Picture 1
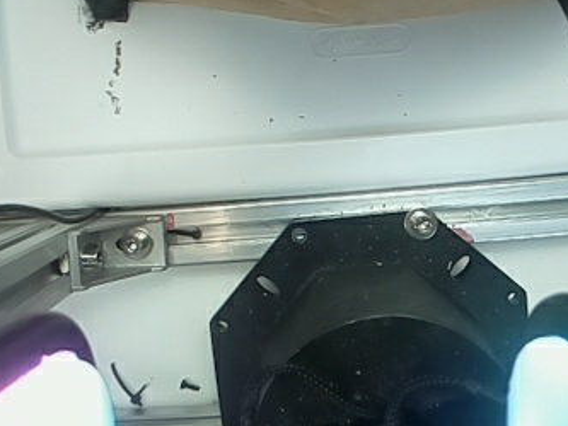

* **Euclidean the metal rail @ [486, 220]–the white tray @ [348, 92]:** 3.8 inches.
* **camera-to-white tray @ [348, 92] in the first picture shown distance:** 11.0 inches.
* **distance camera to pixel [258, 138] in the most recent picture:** 11.2 inches.
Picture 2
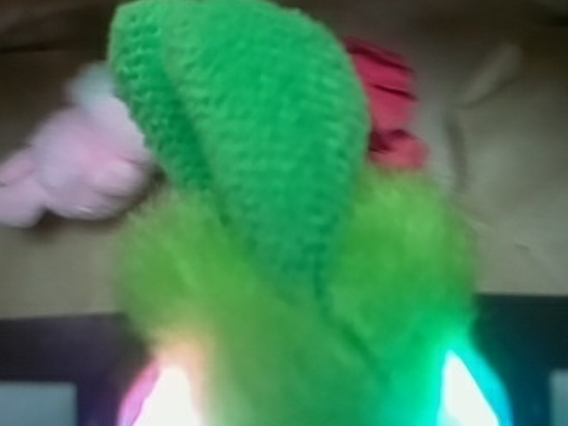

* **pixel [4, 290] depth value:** 8.8 inches.
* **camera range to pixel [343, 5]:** 8.1 inches.
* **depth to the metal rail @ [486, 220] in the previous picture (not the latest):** 11.3 inches.
